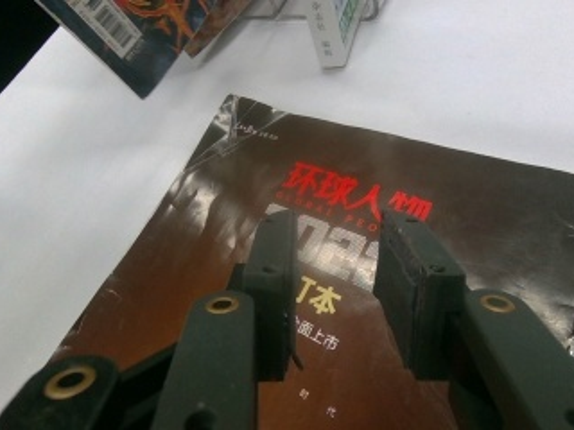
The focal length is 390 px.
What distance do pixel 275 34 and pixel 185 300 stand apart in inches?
7.92

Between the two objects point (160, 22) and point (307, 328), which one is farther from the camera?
point (160, 22)

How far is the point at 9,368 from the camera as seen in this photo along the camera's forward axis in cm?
22.6

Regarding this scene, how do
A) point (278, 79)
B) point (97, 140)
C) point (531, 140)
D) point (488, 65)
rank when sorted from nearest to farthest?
point (531, 140) < point (488, 65) < point (278, 79) < point (97, 140)

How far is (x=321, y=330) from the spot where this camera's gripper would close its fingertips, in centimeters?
7.0

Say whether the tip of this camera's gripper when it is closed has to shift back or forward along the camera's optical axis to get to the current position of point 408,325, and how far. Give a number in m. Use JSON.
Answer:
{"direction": "back", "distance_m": 0.032}

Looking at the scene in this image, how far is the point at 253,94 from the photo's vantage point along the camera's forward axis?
264 mm

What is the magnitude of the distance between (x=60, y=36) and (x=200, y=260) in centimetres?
37.0

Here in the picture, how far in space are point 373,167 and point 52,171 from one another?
252mm

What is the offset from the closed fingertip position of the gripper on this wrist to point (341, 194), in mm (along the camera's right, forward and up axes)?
(14, 83, 17)

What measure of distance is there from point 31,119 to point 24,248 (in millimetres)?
151

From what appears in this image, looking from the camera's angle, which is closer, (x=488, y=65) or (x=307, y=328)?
(x=307, y=328)

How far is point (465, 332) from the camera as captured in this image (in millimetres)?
67

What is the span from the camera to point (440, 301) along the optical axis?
0.240 ft

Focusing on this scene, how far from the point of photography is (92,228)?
0.259 m

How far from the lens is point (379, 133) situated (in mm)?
205

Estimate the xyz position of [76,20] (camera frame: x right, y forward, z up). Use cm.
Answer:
(-10.9, 20.5, 10.1)

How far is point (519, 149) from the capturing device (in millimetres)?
175

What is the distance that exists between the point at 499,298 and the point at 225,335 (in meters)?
0.050

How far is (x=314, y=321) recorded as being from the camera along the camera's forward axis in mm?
170

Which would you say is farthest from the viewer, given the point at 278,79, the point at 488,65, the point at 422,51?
the point at 278,79

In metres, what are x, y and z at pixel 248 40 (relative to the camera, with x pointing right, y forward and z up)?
(-0.029, 0.296, 0.132)

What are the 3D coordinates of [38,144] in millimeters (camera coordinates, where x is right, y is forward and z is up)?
(-209, 336, 60)

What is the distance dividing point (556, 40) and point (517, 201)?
0.331 feet

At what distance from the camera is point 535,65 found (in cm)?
19.3

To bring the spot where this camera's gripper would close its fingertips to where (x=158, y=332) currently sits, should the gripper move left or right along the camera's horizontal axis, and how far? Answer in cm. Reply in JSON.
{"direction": "left", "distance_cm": 7.7}

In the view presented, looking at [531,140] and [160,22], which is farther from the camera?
[160,22]
